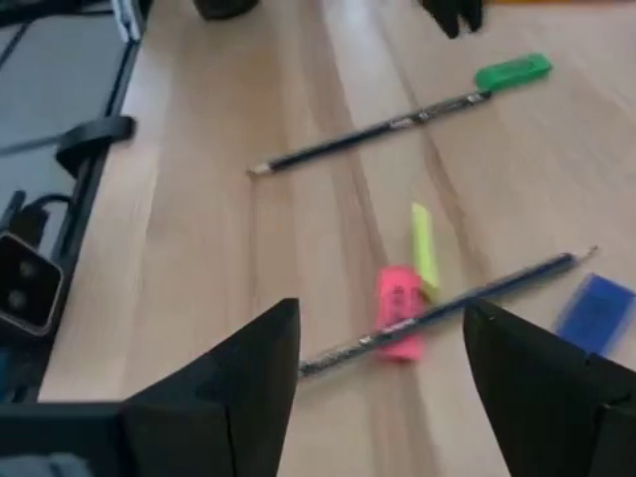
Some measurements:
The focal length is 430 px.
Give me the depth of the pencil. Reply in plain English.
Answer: The pencil is at a depth of 205 millimetres.
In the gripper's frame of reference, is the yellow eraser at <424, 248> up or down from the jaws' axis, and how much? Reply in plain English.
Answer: For the arm to point straight at the yellow eraser at <424, 248>, its up/down shift in the gripper frame is 23 millimetres down.
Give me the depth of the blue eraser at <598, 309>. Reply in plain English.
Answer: The blue eraser at <598, 309> is at a depth of 189 millimetres.
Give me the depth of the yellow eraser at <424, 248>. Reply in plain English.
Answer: The yellow eraser at <424, 248> is at a depth of 212 millimetres.
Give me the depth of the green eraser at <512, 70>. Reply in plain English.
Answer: The green eraser at <512, 70> is at a depth of 297 millimetres.
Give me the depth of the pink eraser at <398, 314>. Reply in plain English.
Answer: The pink eraser at <398, 314> is at a depth of 204 millimetres.
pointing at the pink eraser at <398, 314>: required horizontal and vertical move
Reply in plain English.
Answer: The sideways and vertical offset from the gripper's axis to the pink eraser at <398, 314> is 16 millimetres right and 49 millimetres down.
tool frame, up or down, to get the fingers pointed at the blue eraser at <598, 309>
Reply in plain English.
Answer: In the end effector's frame, pointing straight at the blue eraser at <598, 309> requires the gripper to move down.
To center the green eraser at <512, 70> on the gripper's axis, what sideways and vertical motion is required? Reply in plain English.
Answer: In the tool frame, pointing the fingers straight at the green eraser at <512, 70> calls for a shift of 108 millimetres right and 61 millimetres up.
